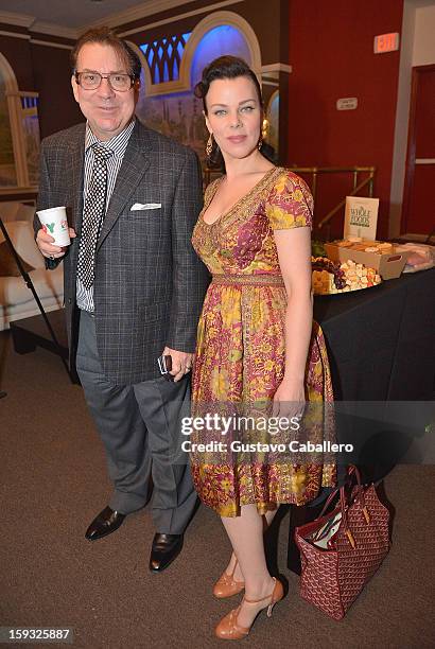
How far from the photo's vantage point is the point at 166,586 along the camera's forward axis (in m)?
1.73

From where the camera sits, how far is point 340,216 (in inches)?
228

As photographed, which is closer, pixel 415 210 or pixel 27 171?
pixel 415 210

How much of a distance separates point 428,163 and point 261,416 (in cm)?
474

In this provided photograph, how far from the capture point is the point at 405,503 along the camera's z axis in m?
2.13

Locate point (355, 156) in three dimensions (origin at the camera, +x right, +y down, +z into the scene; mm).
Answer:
(1499, -1820, 5383)

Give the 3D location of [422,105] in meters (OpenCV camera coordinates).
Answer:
(2.08, -2.22, 5.04)

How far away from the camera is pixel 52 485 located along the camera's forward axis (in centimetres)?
231

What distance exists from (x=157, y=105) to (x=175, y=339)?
6.51 metres

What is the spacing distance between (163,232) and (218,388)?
19.4 inches

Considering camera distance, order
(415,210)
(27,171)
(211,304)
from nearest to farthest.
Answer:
(211,304) < (415,210) < (27,171)

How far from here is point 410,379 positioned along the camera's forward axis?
7.96ft

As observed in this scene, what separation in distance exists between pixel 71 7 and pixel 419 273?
22.1ft

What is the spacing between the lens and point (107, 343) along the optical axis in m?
1.56

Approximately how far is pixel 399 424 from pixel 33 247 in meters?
3.79

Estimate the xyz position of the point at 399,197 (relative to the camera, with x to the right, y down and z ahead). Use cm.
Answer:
(196, -136, 534)

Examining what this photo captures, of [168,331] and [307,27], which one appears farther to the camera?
[307,27]

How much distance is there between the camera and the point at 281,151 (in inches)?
235

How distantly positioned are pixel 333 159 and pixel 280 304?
4.77m

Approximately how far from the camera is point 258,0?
548 cm

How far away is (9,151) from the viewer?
7.42m

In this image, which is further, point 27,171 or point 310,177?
point 27,171

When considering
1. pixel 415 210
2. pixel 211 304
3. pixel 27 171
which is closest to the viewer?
pixel 211 304
